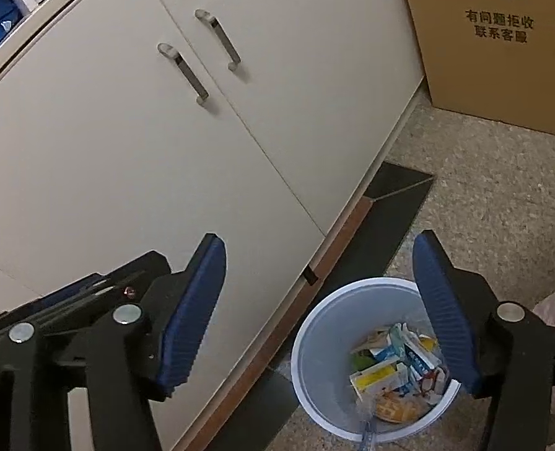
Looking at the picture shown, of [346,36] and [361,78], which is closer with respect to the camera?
[346,36]

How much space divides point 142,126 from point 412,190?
0.66 m

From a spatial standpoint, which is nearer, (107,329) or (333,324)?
(107,329)

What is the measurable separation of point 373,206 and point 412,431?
0.59 meters

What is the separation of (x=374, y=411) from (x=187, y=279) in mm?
654

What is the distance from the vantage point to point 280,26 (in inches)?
20.68

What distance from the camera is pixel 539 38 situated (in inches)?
22.30

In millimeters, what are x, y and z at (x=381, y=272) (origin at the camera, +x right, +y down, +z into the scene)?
(224, 109, 820)

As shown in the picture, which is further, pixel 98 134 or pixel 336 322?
pixel 336 322

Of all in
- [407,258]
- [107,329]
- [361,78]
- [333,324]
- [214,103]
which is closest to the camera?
[107,329]

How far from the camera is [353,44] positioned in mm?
666

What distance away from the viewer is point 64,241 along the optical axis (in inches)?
16.59

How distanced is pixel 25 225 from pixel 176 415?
1.658ft

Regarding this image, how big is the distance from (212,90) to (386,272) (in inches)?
21.31

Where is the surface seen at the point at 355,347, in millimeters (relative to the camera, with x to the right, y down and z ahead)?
(139, 237, 692)

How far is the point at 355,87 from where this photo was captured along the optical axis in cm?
72.3

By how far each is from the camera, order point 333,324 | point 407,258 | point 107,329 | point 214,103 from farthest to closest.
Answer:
point 407,258
point 333,324
point 214,103
point 107,329

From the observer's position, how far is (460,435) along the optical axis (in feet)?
1.89

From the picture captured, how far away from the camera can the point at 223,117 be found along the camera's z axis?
1.719 ft

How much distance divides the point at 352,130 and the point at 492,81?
371 mm

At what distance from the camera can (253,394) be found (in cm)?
81.0

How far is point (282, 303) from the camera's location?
2.668ft

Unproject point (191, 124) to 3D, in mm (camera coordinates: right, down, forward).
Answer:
(-117, -130, 490)
